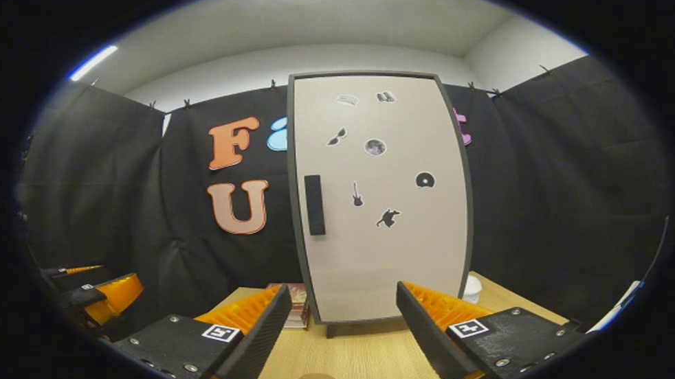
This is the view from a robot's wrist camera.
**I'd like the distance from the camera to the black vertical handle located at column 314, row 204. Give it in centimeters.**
42.1 centimetres

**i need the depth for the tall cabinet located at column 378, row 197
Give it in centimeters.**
42.3 centimetres

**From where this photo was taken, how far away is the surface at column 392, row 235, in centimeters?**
41.8 centimetres

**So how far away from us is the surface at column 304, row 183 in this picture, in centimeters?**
42.9 centimetres

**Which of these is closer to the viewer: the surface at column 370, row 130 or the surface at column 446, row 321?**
The surface at column 446, row 321

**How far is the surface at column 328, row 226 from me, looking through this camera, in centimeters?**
42.6 centimetres

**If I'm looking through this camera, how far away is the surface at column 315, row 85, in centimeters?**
43.5 centimetres

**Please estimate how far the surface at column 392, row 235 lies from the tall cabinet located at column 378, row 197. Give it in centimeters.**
9.7 centimetres

